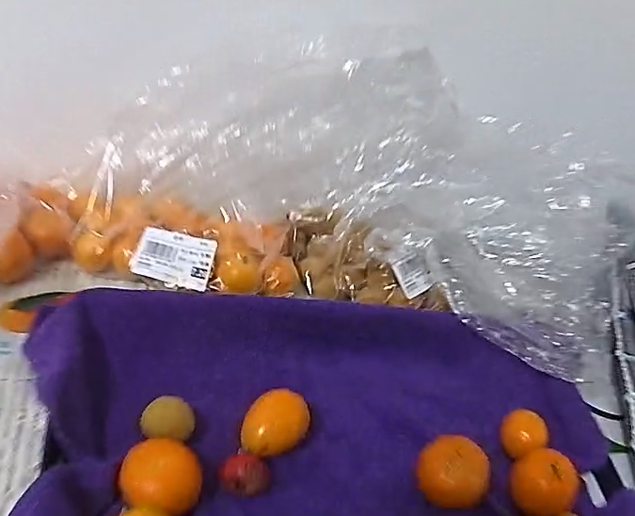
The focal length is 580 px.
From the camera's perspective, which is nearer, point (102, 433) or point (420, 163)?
point (102, 433)

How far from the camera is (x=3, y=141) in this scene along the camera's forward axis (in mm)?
437

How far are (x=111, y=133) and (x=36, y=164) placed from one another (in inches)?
3.90

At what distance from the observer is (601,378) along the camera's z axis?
0.44 metres

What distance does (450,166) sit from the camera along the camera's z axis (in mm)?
428

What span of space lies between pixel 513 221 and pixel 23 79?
0.40 metres

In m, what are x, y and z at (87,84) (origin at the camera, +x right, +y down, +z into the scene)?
(-0.180, -0.150, 0.435)

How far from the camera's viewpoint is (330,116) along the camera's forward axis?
17.70 inches

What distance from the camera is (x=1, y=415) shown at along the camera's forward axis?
284 mm

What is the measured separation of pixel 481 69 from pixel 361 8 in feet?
0.41

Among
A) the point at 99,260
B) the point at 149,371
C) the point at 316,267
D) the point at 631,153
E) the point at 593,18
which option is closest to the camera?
the point at 149,371

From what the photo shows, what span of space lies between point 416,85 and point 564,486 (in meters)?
0.33

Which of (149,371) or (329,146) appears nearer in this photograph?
(149,371)

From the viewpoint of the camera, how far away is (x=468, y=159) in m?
0.42

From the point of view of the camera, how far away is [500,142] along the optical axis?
0.38 meters

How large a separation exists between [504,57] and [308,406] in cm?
37.8

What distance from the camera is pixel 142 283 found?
1.354 ft

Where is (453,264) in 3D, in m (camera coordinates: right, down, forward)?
(0.100, 0.002, 0.420)

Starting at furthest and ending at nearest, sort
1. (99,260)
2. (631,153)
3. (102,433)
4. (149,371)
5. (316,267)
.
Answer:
(631,153) > (316,267) > (99,260) > (149,371) > (102,433)

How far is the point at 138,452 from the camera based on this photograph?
0.25m

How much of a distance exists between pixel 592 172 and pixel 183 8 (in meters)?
0.32

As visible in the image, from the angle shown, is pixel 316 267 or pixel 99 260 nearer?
pixel 99 260

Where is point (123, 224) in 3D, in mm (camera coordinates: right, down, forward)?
(-140, -28, 410)
